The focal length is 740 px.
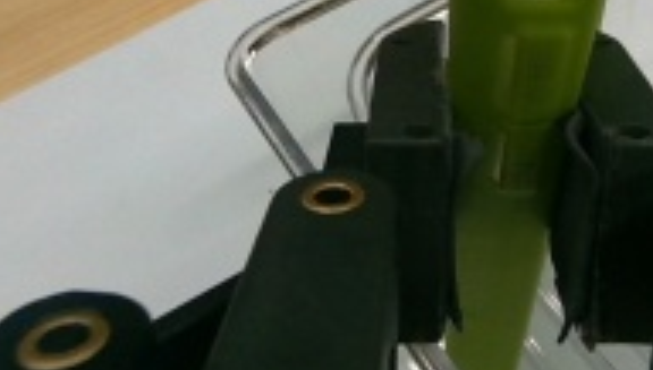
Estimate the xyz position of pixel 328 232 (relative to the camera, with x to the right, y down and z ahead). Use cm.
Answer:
(0.0, 0.5, 7.3)

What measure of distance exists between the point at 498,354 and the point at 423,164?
50mm

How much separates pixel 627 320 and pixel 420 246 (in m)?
0.03

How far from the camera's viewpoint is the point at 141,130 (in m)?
0.23

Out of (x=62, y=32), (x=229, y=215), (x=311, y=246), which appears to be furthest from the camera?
(x=62, y=32)

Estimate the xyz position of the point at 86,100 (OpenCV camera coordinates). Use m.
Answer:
(-0.072, -0.027, 0.238)

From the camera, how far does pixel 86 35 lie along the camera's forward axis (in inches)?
11.27

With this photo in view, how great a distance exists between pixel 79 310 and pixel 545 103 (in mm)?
55

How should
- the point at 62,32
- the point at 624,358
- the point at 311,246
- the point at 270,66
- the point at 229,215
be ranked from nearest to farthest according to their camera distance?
the point at 311,246 < the point at 624,358 < the point at 229,215 < the point at 270,66 < the point at 62,32

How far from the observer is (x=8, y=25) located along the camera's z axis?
30.0 cm

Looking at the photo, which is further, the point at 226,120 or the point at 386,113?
the point at 226,120

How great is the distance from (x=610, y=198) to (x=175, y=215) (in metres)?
0.14

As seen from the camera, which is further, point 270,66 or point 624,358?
point 270,66

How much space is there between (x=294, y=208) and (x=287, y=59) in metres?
0.16

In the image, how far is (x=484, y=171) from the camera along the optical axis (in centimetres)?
9.7

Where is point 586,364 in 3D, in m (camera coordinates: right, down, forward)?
(0.056, 0.039, 0.156)

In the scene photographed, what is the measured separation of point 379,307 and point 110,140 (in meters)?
0.18

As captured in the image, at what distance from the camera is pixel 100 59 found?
0.813 ft

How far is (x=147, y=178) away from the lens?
0.21 meters

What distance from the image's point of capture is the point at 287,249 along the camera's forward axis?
72mm

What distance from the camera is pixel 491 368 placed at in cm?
12.3

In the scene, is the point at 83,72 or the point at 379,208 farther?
the point at 83,72

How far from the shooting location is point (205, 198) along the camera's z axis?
8.10 inches
